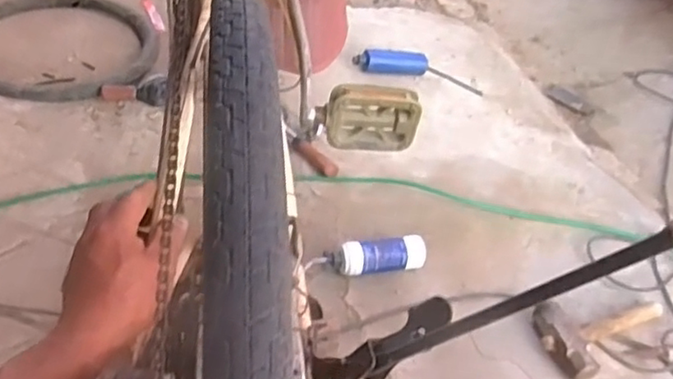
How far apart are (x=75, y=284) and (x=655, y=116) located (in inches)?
73.18

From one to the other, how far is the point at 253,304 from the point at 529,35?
7.167 ft

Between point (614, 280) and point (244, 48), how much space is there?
1.23m

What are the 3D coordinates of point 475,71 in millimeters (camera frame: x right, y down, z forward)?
(412, -350, 1846)

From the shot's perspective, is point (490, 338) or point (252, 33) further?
point (490, 338)

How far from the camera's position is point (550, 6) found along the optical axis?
2.29 metres

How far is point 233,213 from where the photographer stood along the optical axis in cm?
22.8

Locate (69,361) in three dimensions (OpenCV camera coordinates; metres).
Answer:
(-0.178, 0.115, 0.422)

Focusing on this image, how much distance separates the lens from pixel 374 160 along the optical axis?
4.822 ft

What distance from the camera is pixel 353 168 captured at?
1.47 m

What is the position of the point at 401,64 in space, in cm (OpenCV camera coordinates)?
(18.2, -34.7, 174.1)

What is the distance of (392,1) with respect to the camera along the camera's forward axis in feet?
7.55

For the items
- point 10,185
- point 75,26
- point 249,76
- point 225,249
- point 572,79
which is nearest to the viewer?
point 225,249

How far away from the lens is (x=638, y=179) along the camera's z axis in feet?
5.52

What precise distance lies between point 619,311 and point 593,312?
5.3 centimetres

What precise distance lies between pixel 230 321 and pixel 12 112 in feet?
4.49

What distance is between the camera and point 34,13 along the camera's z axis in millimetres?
1684

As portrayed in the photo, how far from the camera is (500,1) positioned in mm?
2351

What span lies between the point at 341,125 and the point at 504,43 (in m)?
1.66

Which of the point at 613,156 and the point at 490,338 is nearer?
the point at 490,338

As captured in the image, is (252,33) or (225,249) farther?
(252,33)

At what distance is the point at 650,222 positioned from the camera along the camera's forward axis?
1.51m

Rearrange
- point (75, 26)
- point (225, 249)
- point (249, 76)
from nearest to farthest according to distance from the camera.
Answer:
point (225, 249) < point (249, 76) < point (75, 26)
